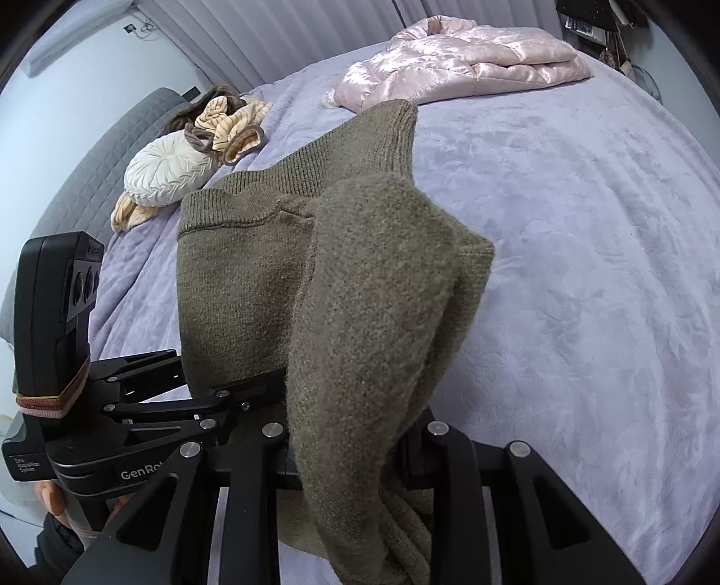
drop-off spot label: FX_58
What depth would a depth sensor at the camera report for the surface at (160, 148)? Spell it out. twenty-six inches
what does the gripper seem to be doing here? picking up or folding a garment
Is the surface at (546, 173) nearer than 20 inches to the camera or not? yes
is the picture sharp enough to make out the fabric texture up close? yes, it's fairly sharp
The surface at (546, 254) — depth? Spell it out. eight inches
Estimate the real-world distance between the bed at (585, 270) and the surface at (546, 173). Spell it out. five inches
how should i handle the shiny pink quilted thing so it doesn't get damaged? lift it gently with a wide grip so the smooth fabric doesn't snag.
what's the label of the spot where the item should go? FX_58
